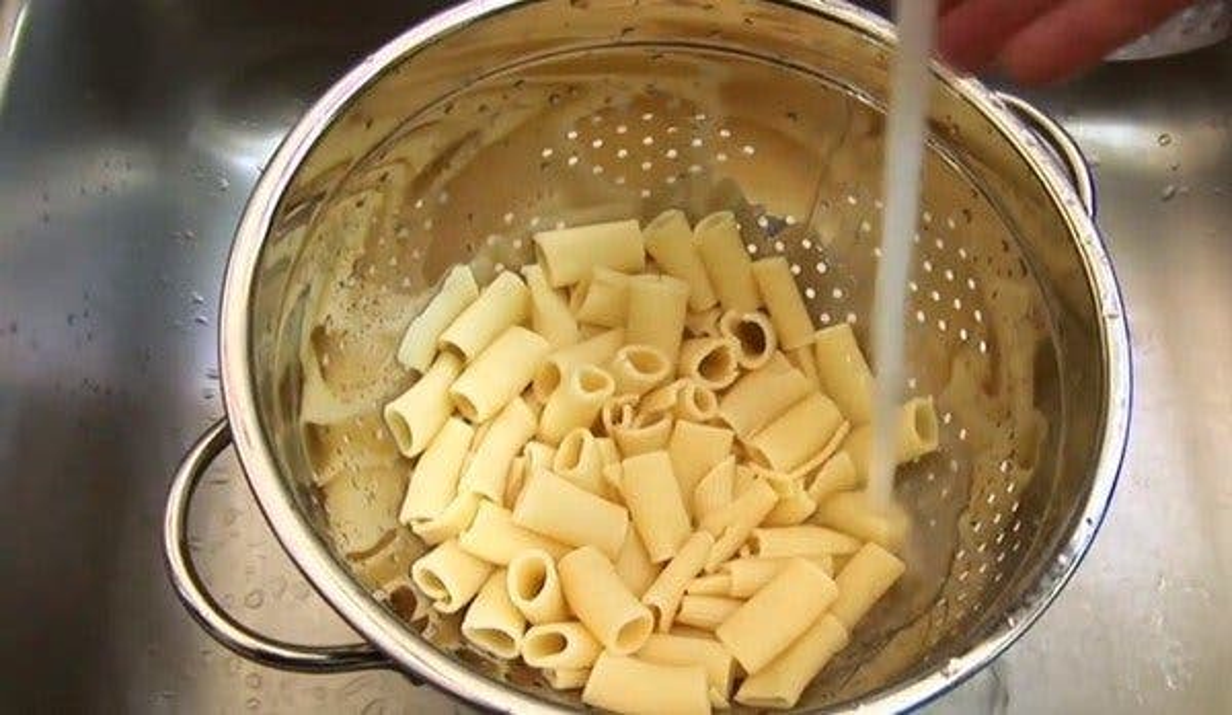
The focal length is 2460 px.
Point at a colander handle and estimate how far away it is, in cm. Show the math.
Position in the image: (212, 607)
Endpoints: (171, 483), (302, 670)
Span in the image = √((302 - 171)² + (670 - 483)²) = 228 px
Real span ≈ 6.8 cm
Distance from the camera = focal length × real span / span in the image = 2460 × 6.8 / 228 = 73.4 cm
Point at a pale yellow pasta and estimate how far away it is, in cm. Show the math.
Position in the image: (777, 615)
Endpoints: (732, 654), (824, 572)
Span in the image = √((824 - 732)² + (654 - 572)²) = 123 px
Real span ≈ 4.0 cm
Distance from the camera = focal length × real span / span in the image = 2460 × 4.0 / 123 = 80.0 cm
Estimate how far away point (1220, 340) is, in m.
0.95
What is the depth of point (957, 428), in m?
0.84
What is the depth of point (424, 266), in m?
0.86
